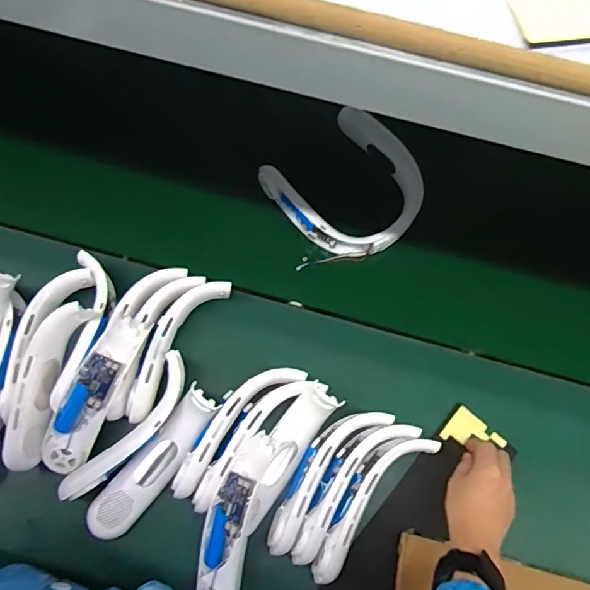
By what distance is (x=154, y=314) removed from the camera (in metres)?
0.59

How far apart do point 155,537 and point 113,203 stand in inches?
22.27

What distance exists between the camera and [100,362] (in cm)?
53.1

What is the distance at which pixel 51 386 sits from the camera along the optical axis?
560mm

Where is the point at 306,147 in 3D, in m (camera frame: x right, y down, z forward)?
(0.021, -0.264, 0.858)

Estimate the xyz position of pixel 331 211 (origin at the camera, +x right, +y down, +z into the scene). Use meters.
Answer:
(0.069, -0.160, 0.918)

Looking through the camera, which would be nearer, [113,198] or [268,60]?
[268,60]

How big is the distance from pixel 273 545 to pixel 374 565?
4.78 inches

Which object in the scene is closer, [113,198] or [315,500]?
[315,500]

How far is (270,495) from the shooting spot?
1.818 feet

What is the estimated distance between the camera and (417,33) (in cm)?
22.6

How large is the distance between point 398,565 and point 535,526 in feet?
0.61

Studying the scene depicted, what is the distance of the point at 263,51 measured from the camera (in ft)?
0.86

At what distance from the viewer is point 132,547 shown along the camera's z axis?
59.1 cm

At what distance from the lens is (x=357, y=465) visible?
0.55m

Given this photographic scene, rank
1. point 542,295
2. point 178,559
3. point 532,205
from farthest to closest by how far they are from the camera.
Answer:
point 532,205 → point 542,295 → point 178,559

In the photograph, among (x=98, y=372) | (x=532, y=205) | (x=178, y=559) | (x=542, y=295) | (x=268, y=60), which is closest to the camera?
(x=268, y=60)

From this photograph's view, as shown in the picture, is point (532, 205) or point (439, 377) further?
point (532, 205)

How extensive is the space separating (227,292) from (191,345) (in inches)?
3.39

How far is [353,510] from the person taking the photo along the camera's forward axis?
1.725 ft

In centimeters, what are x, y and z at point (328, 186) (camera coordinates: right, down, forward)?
(6.3, -20.2, 89.9)

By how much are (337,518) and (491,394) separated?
0.819 ft

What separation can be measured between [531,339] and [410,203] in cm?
25.4
